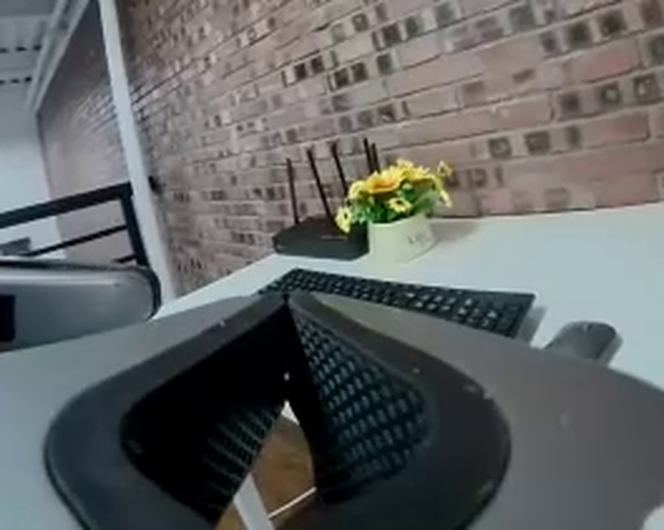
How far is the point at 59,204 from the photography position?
1.691 m

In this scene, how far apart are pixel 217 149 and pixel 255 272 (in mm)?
804

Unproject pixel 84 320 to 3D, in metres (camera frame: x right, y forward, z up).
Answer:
(-0.100, 0.147, -0.029)

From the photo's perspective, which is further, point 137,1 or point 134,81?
point 134,81

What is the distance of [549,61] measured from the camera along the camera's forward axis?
600 mm

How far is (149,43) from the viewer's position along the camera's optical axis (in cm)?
153.1

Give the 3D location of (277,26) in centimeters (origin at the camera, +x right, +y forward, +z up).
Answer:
(-15.6, 97.4, 70.4)

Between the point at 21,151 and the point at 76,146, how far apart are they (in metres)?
1.481

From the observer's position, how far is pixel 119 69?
61.73 inches

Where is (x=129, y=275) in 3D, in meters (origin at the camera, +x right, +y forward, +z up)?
(-0.087, 0.158, -0.009)

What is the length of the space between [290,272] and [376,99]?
1.571 ft

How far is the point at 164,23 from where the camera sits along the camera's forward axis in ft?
4.539

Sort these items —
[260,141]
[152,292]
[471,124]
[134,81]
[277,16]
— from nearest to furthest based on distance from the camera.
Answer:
[152,292] → [471,124] → [277,16] → [260,141] → [134,81]

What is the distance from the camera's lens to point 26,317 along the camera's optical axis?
0.439 feet

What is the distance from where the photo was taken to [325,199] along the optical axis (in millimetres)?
1036

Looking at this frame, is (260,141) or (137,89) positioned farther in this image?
(137,89)

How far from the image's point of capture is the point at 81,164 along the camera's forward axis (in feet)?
10.346

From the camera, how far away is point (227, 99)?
4.186 ft

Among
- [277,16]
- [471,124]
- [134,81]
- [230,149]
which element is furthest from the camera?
[134,81]

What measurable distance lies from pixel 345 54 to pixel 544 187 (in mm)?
574

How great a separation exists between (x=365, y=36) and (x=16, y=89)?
5.065m

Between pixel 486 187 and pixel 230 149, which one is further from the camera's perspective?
pixel 230 149

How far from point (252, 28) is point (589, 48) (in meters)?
0.975
